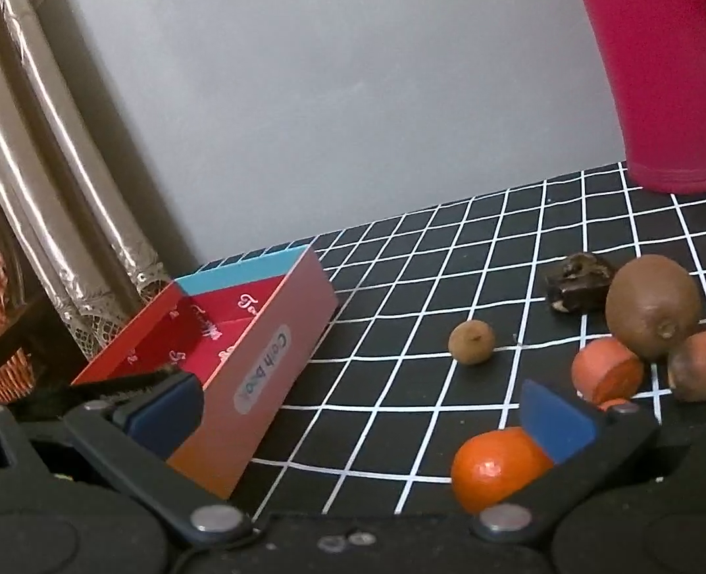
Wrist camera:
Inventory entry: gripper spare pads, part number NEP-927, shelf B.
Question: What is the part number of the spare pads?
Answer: The part number of the spare pads is NEP-927.

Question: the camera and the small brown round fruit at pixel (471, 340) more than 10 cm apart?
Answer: yes

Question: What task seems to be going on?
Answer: Picking up fruit with a gripper

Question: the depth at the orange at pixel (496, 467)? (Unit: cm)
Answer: 17.0 cm

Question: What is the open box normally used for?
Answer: It is used for holding or storing things.

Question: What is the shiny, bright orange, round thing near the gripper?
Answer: A small orange citrus fruit

